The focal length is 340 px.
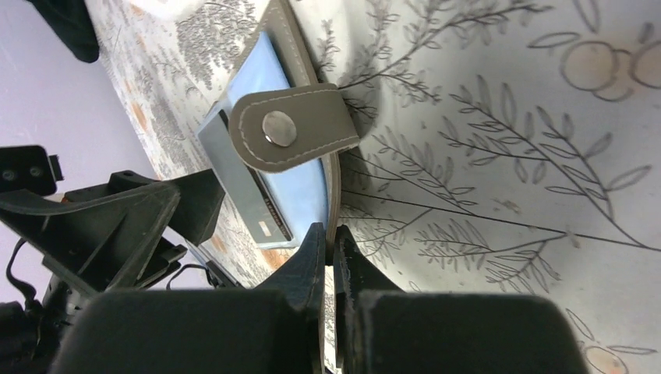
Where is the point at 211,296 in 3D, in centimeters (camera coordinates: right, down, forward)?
(-1.2, 1.1, 3.4)

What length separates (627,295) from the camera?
3.03 inches

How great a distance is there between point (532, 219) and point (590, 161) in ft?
0.069

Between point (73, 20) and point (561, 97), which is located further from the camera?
point (73, 20)

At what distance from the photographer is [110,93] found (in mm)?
590

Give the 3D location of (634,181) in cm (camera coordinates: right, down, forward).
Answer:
(6.0, -0.2, 6.6)

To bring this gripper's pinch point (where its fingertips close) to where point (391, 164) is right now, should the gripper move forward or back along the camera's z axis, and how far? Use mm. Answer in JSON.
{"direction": "back", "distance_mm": 30}

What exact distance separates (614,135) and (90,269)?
25.7cm

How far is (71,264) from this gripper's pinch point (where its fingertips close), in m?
0.174

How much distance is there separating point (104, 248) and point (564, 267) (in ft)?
0.781

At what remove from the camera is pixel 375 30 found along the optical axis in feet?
0.326

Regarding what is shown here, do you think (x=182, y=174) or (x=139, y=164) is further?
(x=139, y=164)

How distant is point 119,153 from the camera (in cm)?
61.9

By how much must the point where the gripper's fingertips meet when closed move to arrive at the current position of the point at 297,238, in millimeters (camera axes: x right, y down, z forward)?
(-19, 8, 38)

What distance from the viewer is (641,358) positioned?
3.18 inches

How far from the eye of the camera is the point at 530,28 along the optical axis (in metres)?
0.069

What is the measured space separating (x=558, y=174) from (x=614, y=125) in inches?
0.60

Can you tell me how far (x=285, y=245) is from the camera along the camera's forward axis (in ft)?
0.679

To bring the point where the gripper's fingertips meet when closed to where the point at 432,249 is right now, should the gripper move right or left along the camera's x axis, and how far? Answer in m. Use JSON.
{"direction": "right", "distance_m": 0.037}

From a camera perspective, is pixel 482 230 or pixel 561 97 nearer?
pixel 561 97

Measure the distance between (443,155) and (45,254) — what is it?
239 millimetres

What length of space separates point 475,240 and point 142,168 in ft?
2.240

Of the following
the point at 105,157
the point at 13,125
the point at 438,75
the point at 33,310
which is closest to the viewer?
the point at 438,75

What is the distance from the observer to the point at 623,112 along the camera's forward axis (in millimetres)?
63

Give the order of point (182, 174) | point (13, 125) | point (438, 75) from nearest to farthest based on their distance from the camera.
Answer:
point (438, 75)
point (182, 174)
point (13, 125)

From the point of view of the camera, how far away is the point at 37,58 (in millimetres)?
526

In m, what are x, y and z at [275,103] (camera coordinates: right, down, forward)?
(-0.018, -0.027, 0.103)
